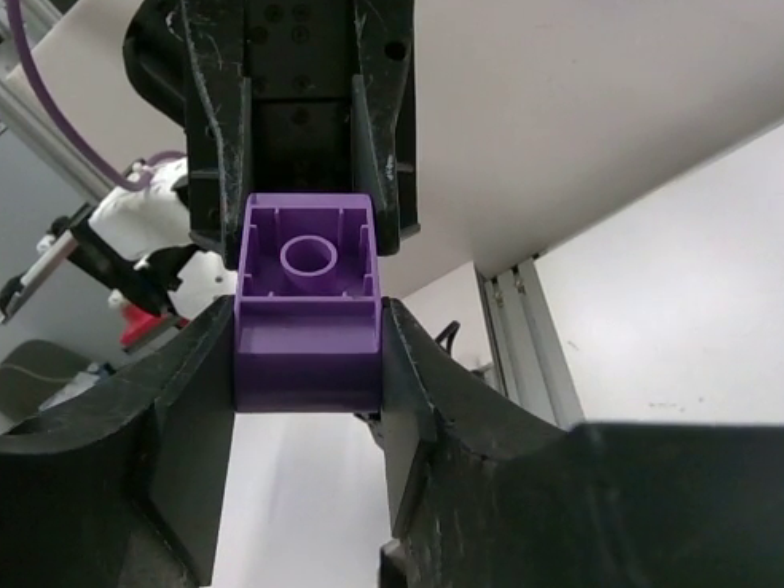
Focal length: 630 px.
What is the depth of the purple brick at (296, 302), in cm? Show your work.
Physical size ≈ 3.1 cm
Edges: (235, 302), (380, 302)
Size in pixels = 380 - 235 = 145 px
Distance = focal length * physical size / size in pixels = 630 * 3.1 / 145 = 13.5 cm
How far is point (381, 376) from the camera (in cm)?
13.1
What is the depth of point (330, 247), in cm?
14.9
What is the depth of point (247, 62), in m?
0.23
